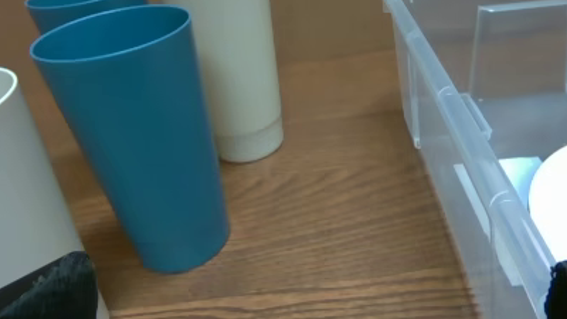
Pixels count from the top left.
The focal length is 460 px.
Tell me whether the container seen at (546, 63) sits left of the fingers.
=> No.
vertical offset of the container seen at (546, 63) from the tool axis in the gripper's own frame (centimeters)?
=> Down: 8.6 centimeters.
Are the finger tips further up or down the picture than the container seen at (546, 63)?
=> Down.
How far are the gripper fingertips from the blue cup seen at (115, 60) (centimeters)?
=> approx 18.2 centimeters
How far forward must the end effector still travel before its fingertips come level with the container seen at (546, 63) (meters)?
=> Approx. 0.369 meters.
